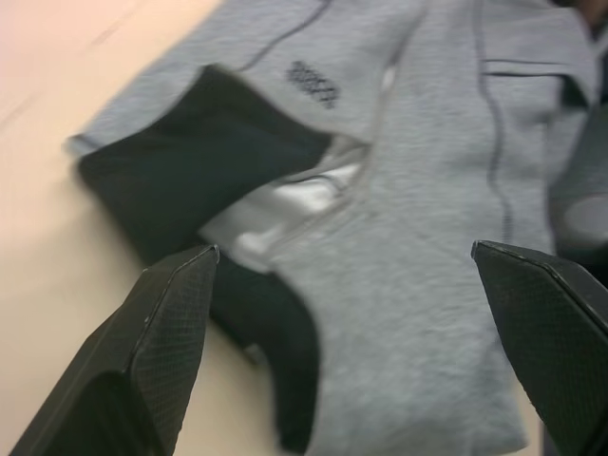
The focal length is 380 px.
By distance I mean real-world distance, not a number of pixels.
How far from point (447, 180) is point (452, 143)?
29 millimetres

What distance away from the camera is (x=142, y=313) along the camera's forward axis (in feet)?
0.213

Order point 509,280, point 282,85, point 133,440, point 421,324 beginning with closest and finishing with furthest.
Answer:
point 133,440
point 509,280
point 421,324
point 282,85

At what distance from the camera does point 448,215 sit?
0.644 feet

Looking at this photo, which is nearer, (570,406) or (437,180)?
(570,406)

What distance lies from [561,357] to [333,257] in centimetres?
11.6

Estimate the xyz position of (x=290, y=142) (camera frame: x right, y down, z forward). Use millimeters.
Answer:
(-7, -47, 206)

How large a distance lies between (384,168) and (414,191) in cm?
2.1

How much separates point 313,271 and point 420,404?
0.070 meters

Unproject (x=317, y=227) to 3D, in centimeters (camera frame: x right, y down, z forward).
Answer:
(0.7, -0.1, 18.5)

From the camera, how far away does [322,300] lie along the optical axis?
6.45 inches

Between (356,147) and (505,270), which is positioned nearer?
(505,270)

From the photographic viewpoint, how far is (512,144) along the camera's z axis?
233mm

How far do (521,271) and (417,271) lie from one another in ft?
0.322

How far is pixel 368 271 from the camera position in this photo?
0.176 m

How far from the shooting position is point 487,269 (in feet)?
0.313

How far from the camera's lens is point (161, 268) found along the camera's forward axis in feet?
0.260

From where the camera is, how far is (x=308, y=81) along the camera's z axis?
0.790 ft

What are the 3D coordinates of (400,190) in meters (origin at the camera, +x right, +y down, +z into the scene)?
(0.052, -0.021, 0.203)

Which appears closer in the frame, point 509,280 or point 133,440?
point 133,440

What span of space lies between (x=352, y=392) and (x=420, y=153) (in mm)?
139

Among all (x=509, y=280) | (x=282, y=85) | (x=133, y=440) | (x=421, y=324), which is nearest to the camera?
(x=133, y=440)

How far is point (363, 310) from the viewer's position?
0.165m
